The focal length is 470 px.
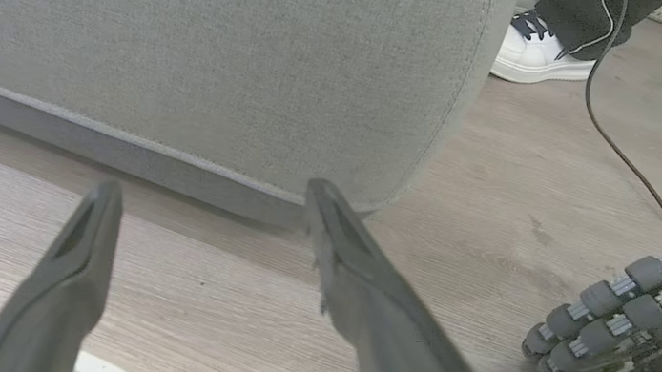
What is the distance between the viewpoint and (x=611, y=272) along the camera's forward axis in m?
0.62

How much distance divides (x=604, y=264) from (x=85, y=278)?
65.9 centimetres

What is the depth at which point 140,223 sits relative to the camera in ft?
1.42

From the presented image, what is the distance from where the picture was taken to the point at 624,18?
82.5cm

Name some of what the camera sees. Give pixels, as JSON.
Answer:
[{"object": "thin cable", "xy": [599, 128]}]

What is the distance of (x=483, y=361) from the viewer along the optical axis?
1.555 feet

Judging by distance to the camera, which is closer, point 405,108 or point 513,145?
point 405,108

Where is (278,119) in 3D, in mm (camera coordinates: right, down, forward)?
(-35, -44, 310)

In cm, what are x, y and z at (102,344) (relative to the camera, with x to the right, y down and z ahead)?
(-17.8, 12.7, 35.4)

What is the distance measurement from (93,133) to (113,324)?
15.8 cm

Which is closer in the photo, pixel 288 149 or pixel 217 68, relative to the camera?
pixel 217 68

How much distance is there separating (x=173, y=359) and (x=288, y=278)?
13.0cm

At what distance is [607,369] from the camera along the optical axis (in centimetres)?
44.1

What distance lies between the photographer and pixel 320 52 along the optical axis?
27.4 centimetres

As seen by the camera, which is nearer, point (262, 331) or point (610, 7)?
point (262, 331)

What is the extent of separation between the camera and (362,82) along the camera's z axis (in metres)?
0.29

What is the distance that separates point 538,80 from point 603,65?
0.772ft

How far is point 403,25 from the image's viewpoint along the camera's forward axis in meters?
0.27
